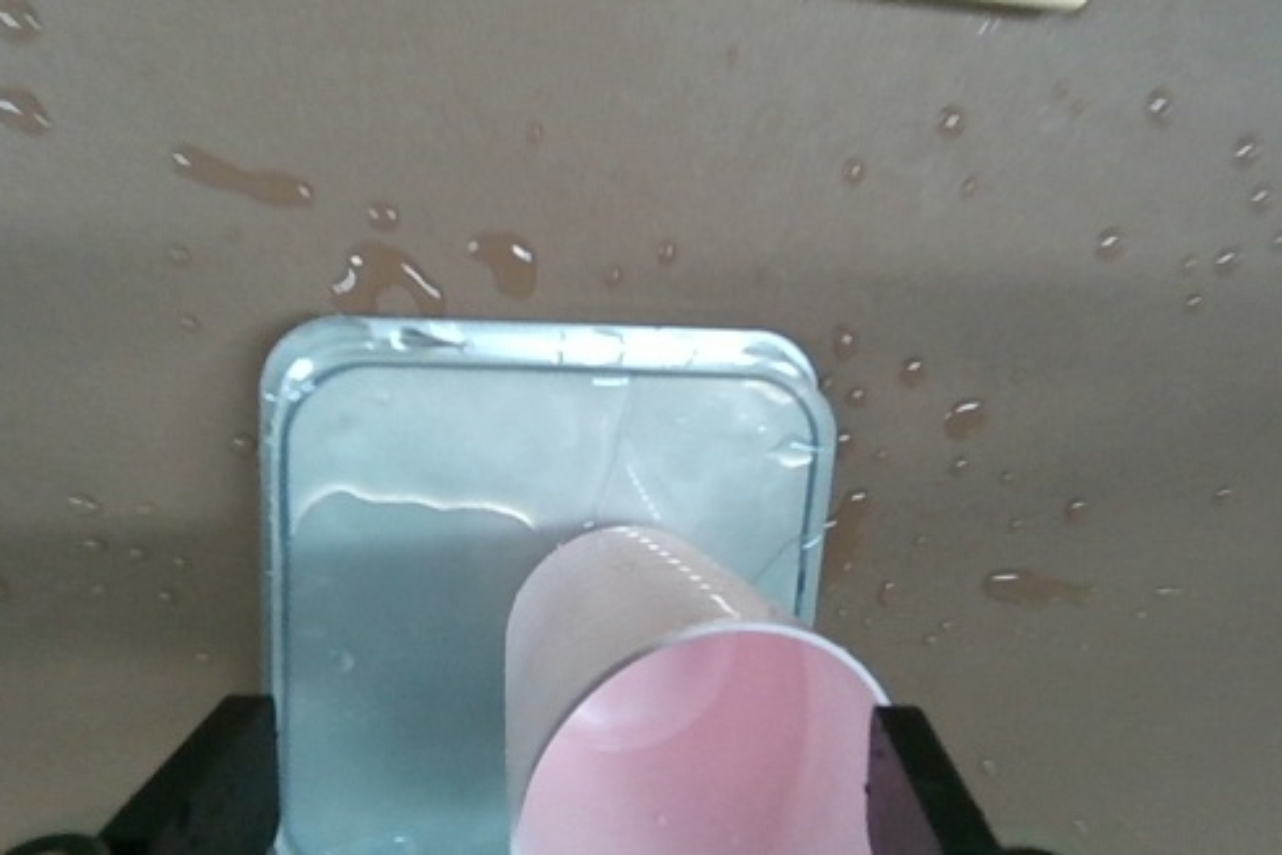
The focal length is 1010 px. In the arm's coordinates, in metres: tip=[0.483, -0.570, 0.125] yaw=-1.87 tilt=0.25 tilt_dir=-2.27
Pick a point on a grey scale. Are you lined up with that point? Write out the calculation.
Grey scale: pixel (426, 525)
Where the gripper would land: (554, 692)
Error right in the image: about -0.022 m
Error up in the image: about 0.012 m
Image right, in the arm's axes = (cos(yaw), sin(yaw)) = (cos(-1.87), sin(-1.87)) = (-0.295, -0.956)
Image up, in the arm's axes = (-sin(yaw), cos(yaw)) = (0.956, -0.295)
Move = error right * image right + error up * image up = -0.022 * (-0.295, -0.956) + 0.012 * (0.956, -0.295) = (0.018, 0.017) m
Goal = tip + move = (0.483, -0.570) + (0.018, 0.017) = (0.501, -0.553) m
Length of the move = sqrt(0.018^2 + 0.017^2) = 0.025 m
Lined up (within 0.02 m)? 0.025 >= 0.02, so no
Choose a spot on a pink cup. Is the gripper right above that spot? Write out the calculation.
Pink cup: pixel (697, 796)
Where the gripper would land: (554, 692)
Error right in the image: about 0.036 m
Error up in the image: about -0.045 m
Image right, in the arm's axes = (cos(yaw), sin(yaw)) = (cos(-1.87), sin(-1.87)) = (-0.295, -0.956)
Image up, in the arm's axes = (-sin(yaw), cos(yaw)) = (0.956, -0.295)
Move = error right * image right + error up * image up = 0.036 * (-0.295, -0.956) + (-0.045) * (0.956, -0.295) = (-0.054, -0.021) m
Goal = tip + move = (0.483, -0.570) + (-0.054, -0.021) = (0.429, -0.591) m
Length of the move = sqrt((-0.054)^2 + (-0.021)^2) = 0.058 m
Lined up (within 0.02 m)? 0.058 >= 0.02, so no
